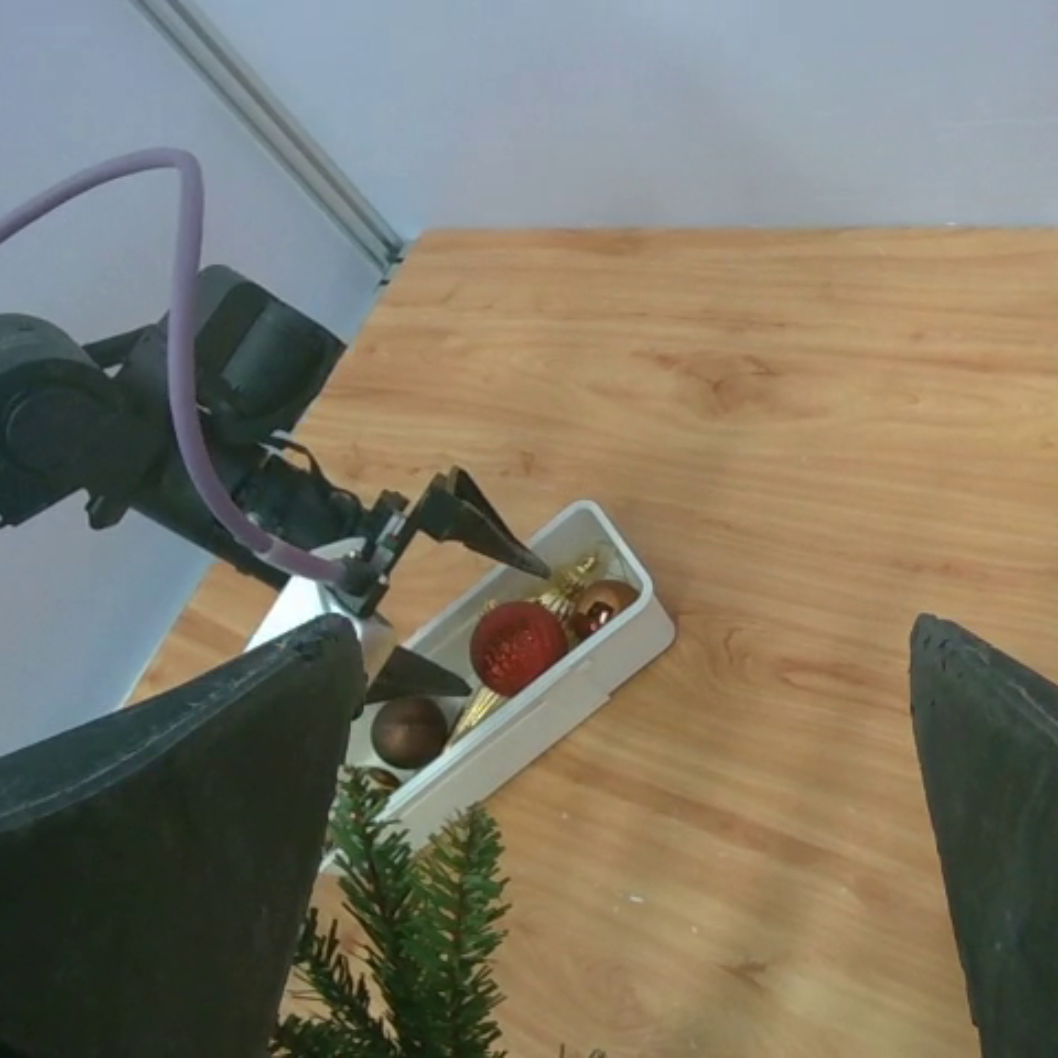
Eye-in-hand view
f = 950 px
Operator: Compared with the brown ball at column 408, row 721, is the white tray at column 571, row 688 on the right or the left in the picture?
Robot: Right.
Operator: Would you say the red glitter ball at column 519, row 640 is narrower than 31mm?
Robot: No.
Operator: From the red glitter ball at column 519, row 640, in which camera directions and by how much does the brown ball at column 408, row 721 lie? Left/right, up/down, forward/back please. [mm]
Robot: Left: 76mm; down: 56mm; forward: 42mm.
